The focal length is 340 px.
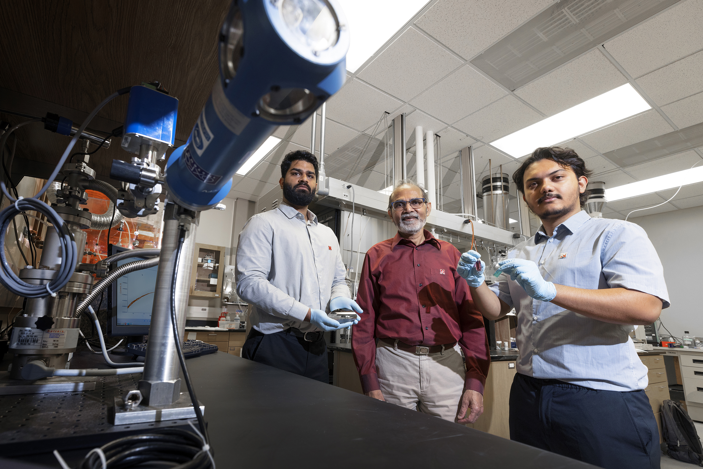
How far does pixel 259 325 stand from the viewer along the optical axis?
1.23 metres

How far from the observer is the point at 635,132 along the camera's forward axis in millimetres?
3383

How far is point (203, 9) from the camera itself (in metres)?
0.53

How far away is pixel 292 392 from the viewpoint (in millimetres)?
525

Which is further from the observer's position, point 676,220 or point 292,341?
point 676,220

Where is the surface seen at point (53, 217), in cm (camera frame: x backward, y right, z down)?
(-42, -36, -2)

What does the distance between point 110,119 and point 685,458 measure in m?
4.52

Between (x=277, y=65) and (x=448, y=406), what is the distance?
1453 mm

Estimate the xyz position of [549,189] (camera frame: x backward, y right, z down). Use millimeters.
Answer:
(-1224, 706, -159)

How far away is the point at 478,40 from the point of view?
2.34 metres

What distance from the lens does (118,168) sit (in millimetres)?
424

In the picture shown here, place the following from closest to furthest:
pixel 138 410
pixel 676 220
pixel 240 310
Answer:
1. pixel 138 410
2. pixel 240 310
3. pixel 676 220

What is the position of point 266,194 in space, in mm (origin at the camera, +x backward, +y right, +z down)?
(-2670, -656, -308)

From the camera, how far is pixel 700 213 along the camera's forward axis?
5527mm

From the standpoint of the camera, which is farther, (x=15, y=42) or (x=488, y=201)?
(x=488, y=201)

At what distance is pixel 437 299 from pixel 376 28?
1.81m

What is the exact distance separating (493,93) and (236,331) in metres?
3.34

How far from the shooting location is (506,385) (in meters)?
2.05

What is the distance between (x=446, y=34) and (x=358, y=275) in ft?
5.75

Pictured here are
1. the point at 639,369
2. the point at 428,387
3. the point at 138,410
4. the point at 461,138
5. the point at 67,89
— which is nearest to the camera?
the point at 138,410

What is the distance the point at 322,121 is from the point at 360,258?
1.02 m

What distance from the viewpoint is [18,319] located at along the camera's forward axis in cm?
51

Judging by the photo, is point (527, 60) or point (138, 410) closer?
point (138, 410)
